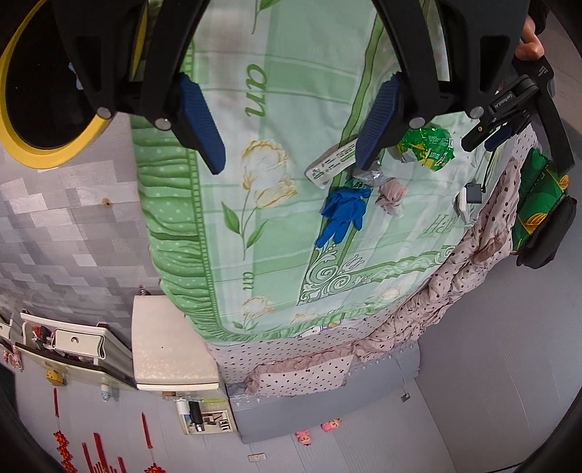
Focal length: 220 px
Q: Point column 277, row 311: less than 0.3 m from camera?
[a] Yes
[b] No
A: b
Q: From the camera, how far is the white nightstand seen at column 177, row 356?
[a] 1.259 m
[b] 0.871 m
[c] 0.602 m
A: b
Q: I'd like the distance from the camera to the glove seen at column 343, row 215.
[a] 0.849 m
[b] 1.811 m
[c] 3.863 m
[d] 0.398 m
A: d
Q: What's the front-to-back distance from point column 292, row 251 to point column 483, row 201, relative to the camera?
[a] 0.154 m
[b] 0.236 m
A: b
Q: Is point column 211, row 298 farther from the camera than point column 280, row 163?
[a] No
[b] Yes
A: b
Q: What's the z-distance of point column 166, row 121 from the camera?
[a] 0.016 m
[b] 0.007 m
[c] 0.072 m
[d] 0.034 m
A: c
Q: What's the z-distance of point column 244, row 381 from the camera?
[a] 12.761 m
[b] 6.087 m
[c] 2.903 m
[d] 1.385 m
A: d
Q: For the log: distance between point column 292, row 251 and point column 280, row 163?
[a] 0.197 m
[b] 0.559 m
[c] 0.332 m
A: a
